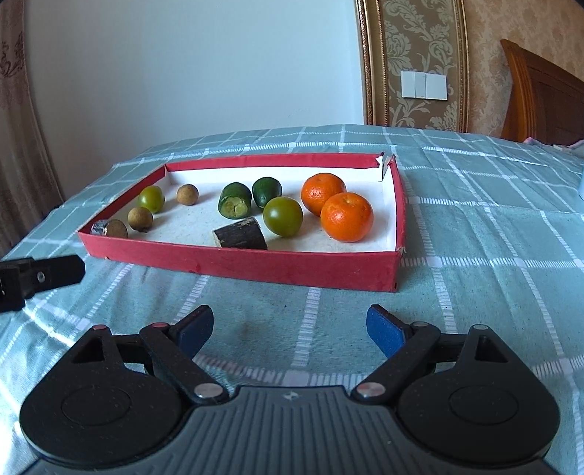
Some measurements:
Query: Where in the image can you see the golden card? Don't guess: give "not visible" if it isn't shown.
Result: not visible
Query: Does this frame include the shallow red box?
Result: Yep.
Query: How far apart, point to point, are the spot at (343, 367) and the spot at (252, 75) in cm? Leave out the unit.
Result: 87.4
